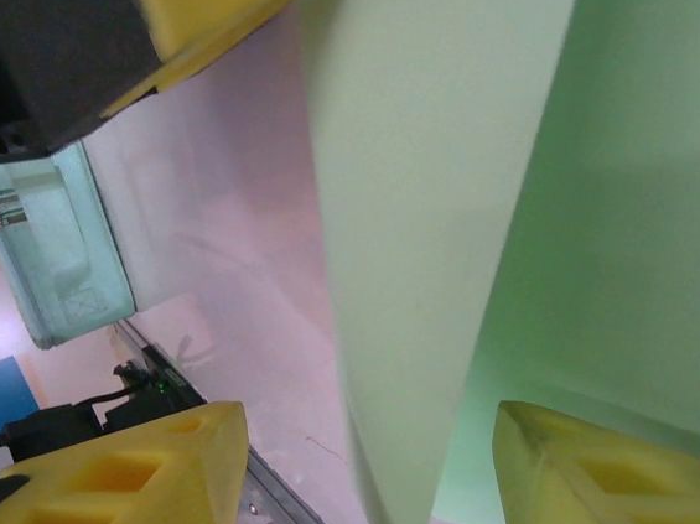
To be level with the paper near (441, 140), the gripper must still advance 38 millimeters.
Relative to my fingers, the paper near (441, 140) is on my right.
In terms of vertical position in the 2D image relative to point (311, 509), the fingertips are further up.
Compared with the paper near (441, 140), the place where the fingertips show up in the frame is lower.
